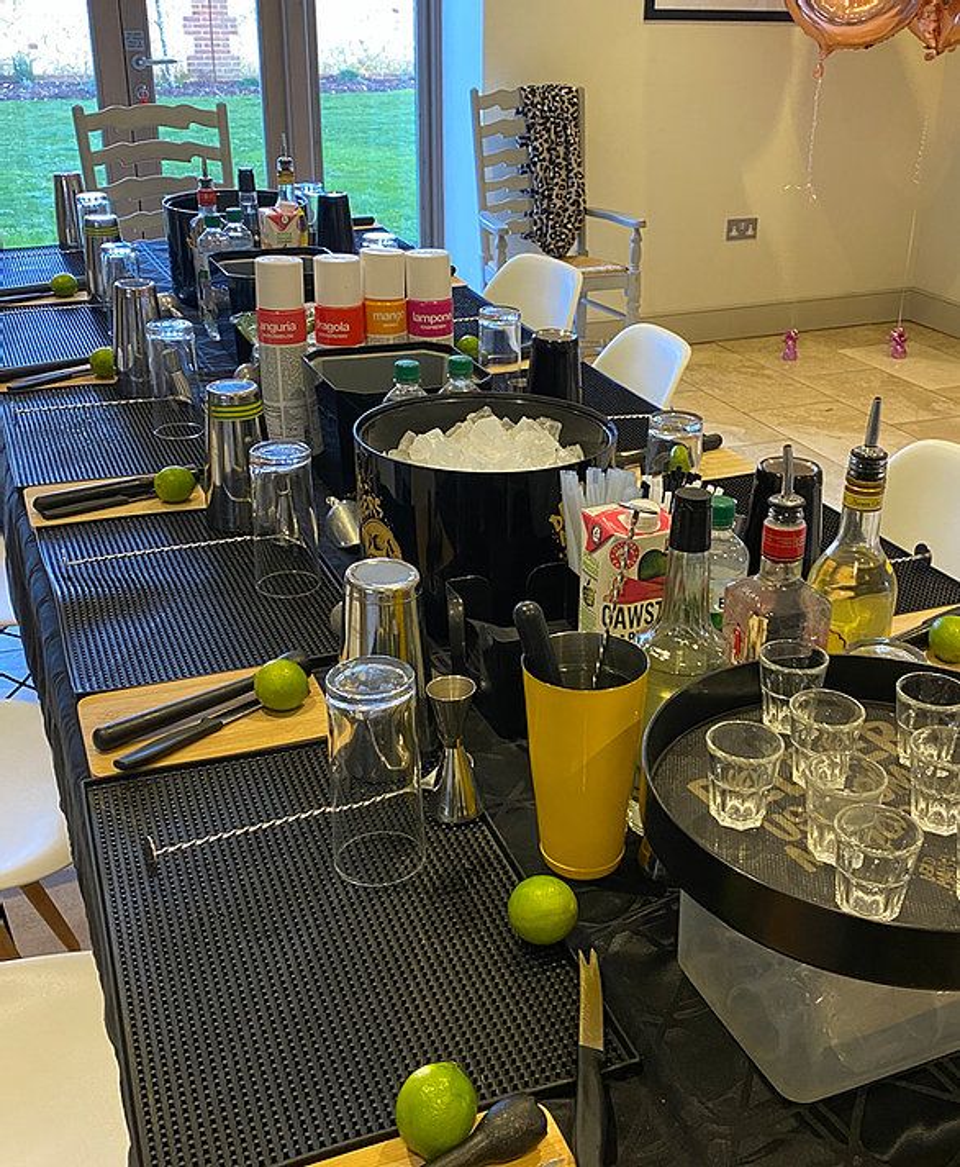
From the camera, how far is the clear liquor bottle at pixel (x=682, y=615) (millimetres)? approx. 1504 mm
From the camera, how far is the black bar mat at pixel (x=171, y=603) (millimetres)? approx. 1905 mm
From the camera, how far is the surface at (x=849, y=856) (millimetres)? approx. 1294 mm
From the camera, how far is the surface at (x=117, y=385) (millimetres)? approx. 2604 mm
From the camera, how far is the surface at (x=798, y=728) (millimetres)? approx. 1423 mm
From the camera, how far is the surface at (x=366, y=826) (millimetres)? approx. 1532 mm
